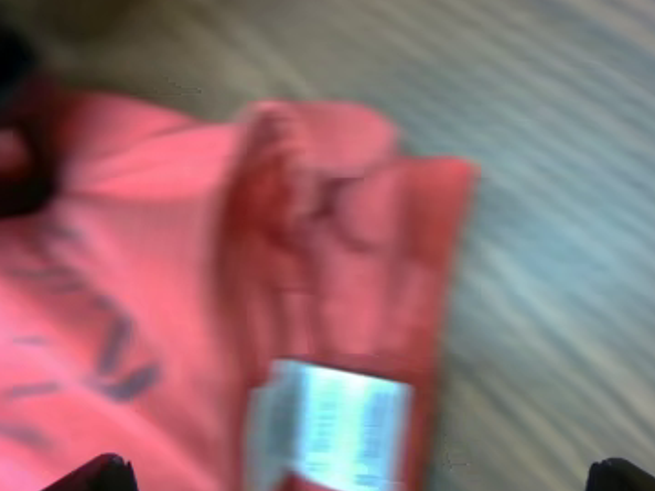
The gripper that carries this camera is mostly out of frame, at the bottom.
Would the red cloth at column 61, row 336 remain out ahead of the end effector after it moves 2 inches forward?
Yes.

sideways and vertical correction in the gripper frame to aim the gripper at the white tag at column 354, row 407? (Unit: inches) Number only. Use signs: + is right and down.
(-0.1, 2.0)

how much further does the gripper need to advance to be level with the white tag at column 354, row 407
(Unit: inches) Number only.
3.4

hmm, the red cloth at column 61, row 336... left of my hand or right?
left

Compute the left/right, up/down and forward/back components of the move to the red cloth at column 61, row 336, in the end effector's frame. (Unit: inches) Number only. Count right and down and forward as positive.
(-3.7, 1.0, 3.5)

